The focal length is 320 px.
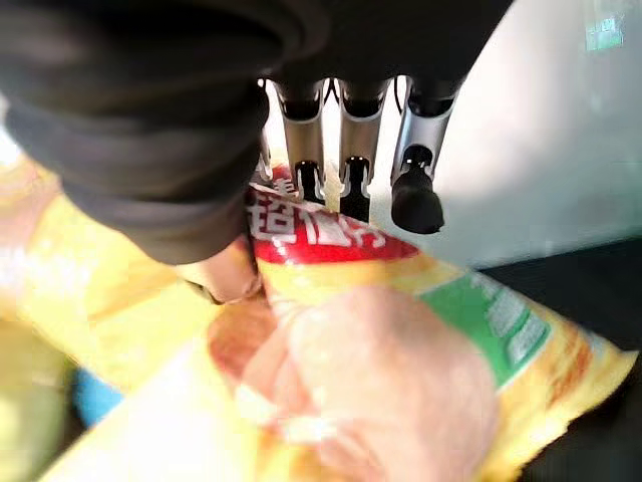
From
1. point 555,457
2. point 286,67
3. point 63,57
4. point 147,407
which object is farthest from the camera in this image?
point 555,457

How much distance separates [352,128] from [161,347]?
10.1 centimetres

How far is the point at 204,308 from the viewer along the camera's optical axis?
0.098 meters

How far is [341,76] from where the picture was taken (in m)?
0.072

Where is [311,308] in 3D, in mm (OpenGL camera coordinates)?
(2, -16, -94)

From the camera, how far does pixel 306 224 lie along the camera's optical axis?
9.5 centimetres

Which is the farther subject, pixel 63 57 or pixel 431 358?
pixel 431 358

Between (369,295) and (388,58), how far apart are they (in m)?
0.060

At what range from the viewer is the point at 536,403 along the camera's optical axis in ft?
0.331

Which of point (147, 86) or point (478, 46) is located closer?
point (147, 86)

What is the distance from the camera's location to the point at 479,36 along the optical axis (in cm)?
6.6

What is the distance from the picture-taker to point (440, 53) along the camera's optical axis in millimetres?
69

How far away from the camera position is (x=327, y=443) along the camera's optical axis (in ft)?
0.268

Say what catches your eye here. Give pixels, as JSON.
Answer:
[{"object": "yellow chip bag", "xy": [532, 407]}]

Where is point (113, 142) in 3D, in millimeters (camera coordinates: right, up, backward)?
(-28, 16, -46)

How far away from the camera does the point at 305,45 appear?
0.056 m

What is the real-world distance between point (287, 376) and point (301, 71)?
0.243 feet

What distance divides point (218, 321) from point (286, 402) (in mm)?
30
